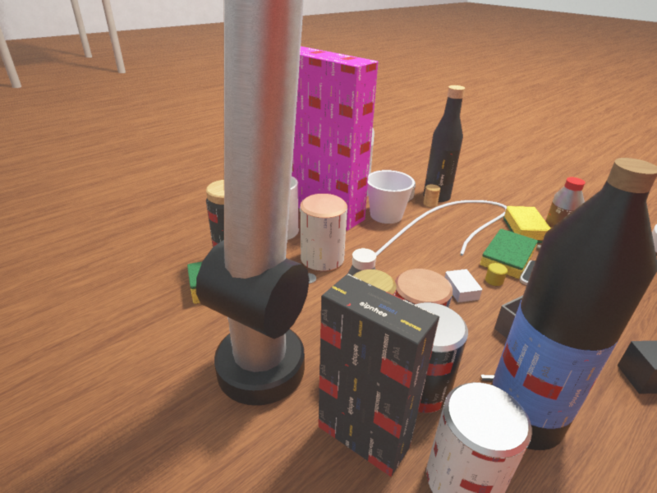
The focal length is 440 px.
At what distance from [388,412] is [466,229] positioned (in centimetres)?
53.1

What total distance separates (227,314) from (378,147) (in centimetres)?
84.5

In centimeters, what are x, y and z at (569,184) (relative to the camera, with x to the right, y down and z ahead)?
(42.5, -10.9, 77.2)

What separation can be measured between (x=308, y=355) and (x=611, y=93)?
1802mm

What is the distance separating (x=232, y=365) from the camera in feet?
1.685

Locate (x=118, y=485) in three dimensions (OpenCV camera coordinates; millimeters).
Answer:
(-206, 235, 431)

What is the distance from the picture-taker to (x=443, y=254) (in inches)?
30.57

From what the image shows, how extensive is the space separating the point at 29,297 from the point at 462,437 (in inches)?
24.97

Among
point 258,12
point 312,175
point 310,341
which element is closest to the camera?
point 258,12

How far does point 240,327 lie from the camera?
47.1 centimetres

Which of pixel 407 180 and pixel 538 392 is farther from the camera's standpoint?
pixel 407 180

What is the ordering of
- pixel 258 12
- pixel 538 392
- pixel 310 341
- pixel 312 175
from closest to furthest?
pixel 258 12 < pixel 538 392 < pixel 310 341 < pixel 312 175

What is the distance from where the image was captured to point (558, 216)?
2.612 feet

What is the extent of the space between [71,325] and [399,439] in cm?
47.3

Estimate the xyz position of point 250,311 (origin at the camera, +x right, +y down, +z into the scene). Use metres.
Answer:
(-0.077, 0.064, 0.432)

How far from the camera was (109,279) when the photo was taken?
0.693 metres

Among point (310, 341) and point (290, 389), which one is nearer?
point (290, 389)

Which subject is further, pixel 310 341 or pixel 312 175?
pixel 312 175

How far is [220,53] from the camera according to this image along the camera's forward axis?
2.175 m

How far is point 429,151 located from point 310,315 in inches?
28.00

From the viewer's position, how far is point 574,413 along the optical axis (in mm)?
445

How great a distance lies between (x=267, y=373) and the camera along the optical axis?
50.5 centimetres

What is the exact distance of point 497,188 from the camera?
100.1 centimetres
